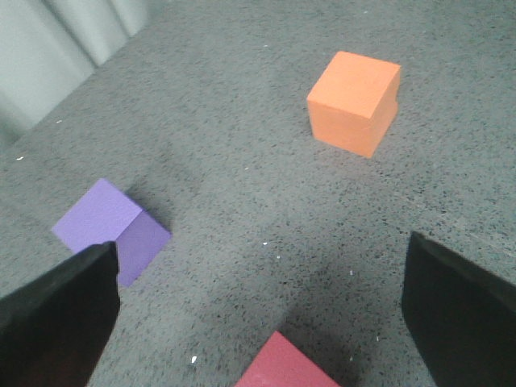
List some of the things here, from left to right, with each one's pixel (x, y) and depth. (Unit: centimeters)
1. purple cube: [104, 214], 33.6 cm
2. red cube: [278, 364], 24.9 cm
3. orange cube: [352, 105], 32.7 cm

